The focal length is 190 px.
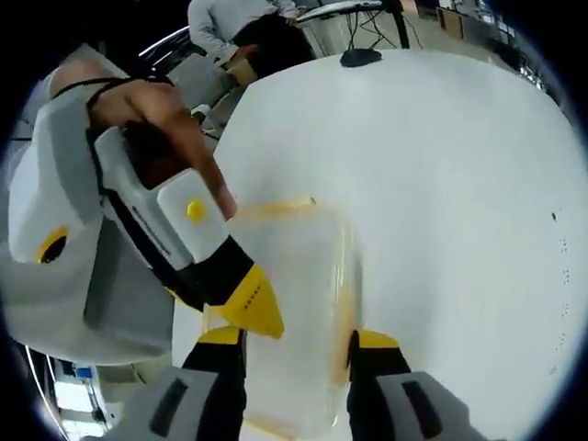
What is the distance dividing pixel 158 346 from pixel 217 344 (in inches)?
12.70

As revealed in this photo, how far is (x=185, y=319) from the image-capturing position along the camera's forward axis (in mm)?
252

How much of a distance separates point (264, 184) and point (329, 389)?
27.5 cm

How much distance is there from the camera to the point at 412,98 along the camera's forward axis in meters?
0.22

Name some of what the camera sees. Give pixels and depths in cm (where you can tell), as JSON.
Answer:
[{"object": "container", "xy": [299, 276], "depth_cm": 20.4}, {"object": "seated person", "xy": [239, 28]}, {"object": "table", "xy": [459, 184]}]

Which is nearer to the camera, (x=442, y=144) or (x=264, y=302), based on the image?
(x=264, y=302)

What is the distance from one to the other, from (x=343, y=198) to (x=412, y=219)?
0.270ft

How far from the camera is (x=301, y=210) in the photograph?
0.760ft

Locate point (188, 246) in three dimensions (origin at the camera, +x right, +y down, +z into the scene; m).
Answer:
(-0.040, 0.005, 0.065)

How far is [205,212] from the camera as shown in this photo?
69 millimetres

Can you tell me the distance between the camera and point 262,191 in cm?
27.2

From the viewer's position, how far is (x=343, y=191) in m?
0.22

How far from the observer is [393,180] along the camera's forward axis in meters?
0.20

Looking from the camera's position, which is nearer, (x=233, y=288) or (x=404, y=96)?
(x=233, y=288)

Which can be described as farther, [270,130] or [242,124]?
[242,124]

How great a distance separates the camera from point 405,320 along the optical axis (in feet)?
0.47

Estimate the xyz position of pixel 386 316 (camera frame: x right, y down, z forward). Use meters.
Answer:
(0.084, 0.076, 0.153)

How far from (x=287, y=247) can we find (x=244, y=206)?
10.2 cm
